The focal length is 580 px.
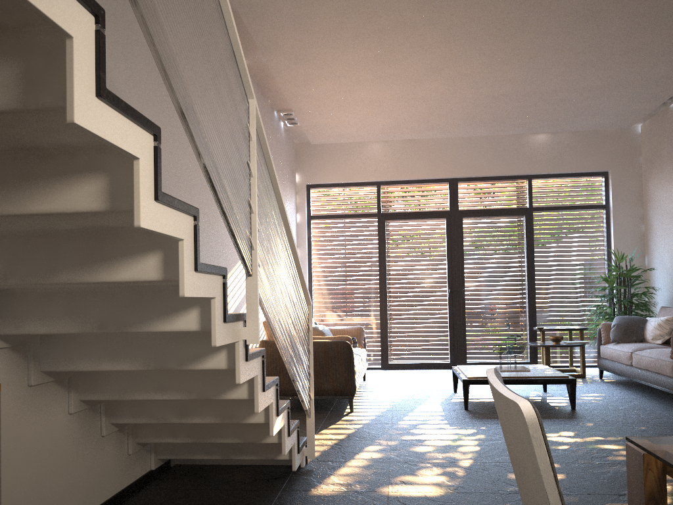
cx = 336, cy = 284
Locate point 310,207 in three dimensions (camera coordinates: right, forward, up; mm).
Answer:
(-407, 9130, 1209)

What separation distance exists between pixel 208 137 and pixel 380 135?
679cm

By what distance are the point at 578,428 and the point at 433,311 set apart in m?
4.38

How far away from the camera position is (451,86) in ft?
21.2

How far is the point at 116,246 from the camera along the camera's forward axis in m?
1.80

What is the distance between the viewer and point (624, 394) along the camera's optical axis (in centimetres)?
620

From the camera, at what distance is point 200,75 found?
1.75 metres

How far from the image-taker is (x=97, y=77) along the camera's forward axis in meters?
1.23

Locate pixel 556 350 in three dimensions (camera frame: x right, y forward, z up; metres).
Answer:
(3.32, 8.75, -0.99)

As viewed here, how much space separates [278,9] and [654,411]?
4.79m

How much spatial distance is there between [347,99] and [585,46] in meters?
2.59

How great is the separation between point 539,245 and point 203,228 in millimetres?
5887

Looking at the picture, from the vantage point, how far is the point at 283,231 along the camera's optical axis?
2.98 meters

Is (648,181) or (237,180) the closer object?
(237,180)

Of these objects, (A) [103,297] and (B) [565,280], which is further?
(B) [565,280]

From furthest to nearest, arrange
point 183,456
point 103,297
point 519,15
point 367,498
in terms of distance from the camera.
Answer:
point 519,15, point 183,456, point 367,498, point 103,297

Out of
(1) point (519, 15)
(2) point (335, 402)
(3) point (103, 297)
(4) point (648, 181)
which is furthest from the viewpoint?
(4) point (648, 181)

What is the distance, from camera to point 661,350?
594cm

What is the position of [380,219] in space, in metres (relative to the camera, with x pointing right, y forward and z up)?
(0.69, 9.01, 1.00)

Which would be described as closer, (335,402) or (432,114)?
(335,402)

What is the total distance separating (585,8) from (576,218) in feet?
14.7

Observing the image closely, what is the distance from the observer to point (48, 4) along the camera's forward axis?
1069mm

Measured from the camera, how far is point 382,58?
5675mm
